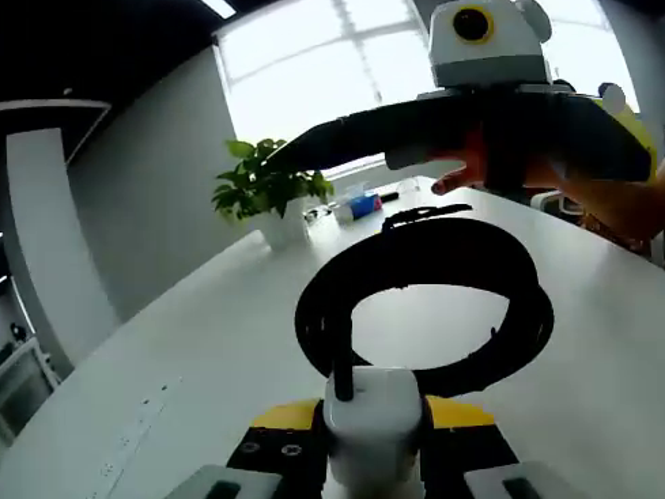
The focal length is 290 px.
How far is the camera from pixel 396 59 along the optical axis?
1.944 m

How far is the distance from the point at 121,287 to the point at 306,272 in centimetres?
311.5

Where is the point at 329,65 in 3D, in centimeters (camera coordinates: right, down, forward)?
(-6.5, -149.7, 201.1)

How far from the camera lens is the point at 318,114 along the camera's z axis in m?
2.141

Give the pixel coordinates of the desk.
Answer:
(638,389)

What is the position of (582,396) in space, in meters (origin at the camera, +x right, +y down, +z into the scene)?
(0.152, 0.089, 0.109)

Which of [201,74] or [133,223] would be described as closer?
[201,74]

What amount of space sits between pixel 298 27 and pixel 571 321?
8.741 feet

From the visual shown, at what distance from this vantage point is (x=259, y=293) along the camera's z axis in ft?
1.792

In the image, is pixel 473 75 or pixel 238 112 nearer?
pixel 473 75

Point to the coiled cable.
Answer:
(423, 306)

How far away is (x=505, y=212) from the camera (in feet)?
1.629

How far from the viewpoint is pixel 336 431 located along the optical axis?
80 mm

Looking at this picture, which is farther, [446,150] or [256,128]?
[256,128]

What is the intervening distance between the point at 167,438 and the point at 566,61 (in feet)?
10.808

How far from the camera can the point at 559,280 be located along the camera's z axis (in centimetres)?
23.1

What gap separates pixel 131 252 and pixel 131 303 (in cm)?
61.4

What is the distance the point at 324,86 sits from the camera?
2.068m

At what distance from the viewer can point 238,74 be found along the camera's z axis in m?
2.082
